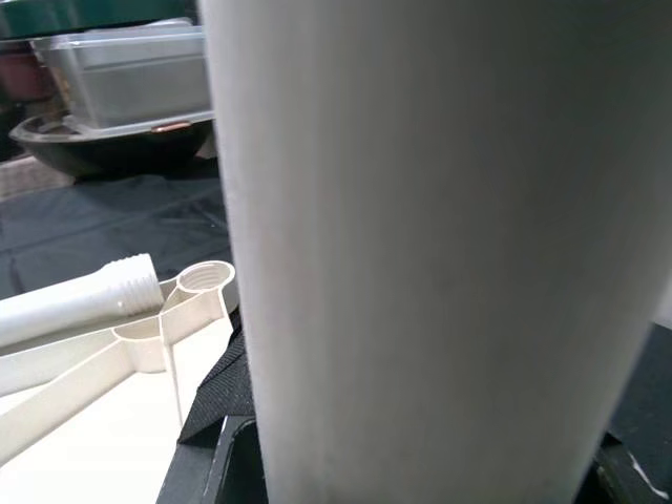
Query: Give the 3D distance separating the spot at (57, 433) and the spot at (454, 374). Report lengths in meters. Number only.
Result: 0.254
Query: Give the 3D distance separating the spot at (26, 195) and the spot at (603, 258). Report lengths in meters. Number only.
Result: 0.654
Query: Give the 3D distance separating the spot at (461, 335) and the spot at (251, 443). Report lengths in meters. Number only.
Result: 0.037
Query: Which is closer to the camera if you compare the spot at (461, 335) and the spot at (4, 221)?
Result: spot at (461, 335)
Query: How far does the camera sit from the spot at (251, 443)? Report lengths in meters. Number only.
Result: 0.063
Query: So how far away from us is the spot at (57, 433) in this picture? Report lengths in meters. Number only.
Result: 0.225
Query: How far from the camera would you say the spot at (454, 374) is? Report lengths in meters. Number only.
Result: 0.049
